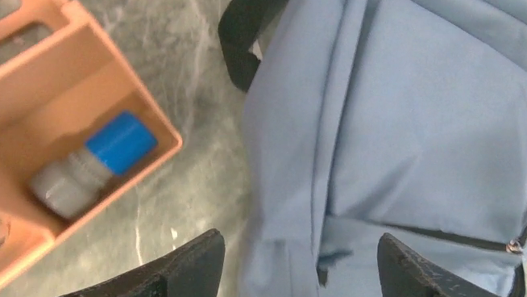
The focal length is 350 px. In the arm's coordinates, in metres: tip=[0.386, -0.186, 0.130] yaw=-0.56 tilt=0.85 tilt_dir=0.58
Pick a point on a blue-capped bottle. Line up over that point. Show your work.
Blue-capped bottle: pixel (95, 165)
Going straight down, the gripper lands at: (268, 217)
Gap right in the picture ≈ -0.084 m
Gap up in the picture ≈ 0.027 m
Picture right, in the arm's axes = (cos(yaw), sin(yaw)) = (cos(-0.56), sin(-0.56)) = (0.847, -0.531)
Picture up, in the arm's axes = (-sin(yaw), cos(yaw)) = (0.531, 0.847)
Move = gap right · picture right + gap up · picture up = -0.084 · (0.847, -0.531) + 0.027 · (0.531, 0.847) = (-0.057, 0.067) m
New position = tip + move = (0.386, -0.186) + (-0.057, 0.067) = (0.329, -0.119) m
Distance to move = √((-0.057)² + 0.067²) = 0.088 m
Lined up already (within 0.02 m)? 0.088 ≥ 0.02, so no
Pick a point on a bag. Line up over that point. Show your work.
Bag: pixel (424, 135)
Going straight down, the gripper lands at: (268, 217)
Gap right in the picture ≈ 0.124 m
Gap up in the picture ≈ 0.046 m
Picture right, in the arm's axes = (cos(yaw), sin(yaw)) = (cos(-0.56), sin(-0.56)) = (0.847, -0.531)
Picture up, in the arm's axes = (-sin(yaw), cos(yaw)) = (0.531, 0.847)
Move = gap right · picture right + gap up · picture up = 0.124 · (0.847, -0.531) + 0.046 · (0.531, 0.847) = (0.129, -0.027) m
New position = tip + move = (0.386, -0.186) + (0.129, -0.027) = (0.515, -0.213) m
Distance to move = √(0.129² + (-0.027)²) = 0.132 m
Lined up already (within 0.02 m)? 0.132 ≥ 0.02, so no
